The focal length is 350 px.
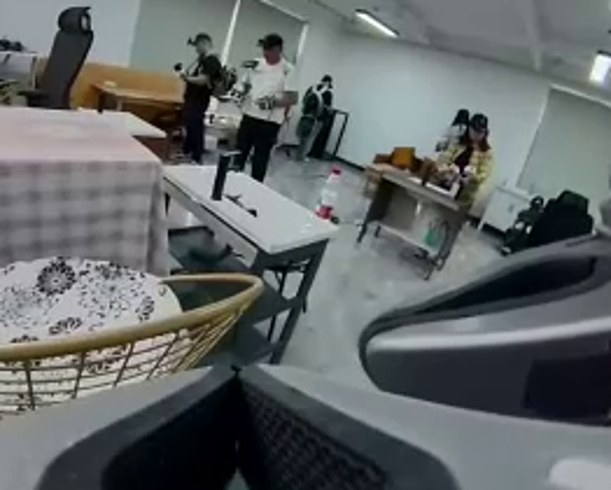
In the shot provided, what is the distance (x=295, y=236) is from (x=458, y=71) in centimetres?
603.5

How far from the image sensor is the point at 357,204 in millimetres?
5084

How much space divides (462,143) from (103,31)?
14.105 feet

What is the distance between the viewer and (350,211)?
4.700 metres

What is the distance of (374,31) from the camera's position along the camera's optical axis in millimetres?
5893

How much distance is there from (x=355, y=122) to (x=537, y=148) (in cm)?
331.6

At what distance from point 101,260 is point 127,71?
404.1cm

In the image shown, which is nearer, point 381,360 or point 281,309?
point 381,360

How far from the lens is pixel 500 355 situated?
93 mm

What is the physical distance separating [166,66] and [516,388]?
5.193 meters

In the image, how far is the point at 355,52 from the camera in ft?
20.142

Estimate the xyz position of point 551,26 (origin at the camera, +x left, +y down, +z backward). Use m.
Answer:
(-3.102, -2.479, -3.479)

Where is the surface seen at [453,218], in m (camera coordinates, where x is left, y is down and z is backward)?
(-1.426, -0.234, -3.359)

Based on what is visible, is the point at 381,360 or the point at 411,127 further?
the point at 411,127

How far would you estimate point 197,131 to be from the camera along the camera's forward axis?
3.884 meters

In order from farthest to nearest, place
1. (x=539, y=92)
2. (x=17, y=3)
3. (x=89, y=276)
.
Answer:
(x=539, y=92), (x=17, y=3), (x=89, y=276)

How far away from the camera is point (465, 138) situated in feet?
10.591

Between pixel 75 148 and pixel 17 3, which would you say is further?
pixel 17 3

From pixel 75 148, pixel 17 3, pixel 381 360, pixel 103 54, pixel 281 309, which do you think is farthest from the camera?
pixel 103 54

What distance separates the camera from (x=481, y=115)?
3.044 meters

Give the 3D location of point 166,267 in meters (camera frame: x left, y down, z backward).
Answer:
(0.426, 0.076, -1.041)

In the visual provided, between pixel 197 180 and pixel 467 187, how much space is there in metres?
2.612

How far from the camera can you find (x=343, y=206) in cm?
477.4
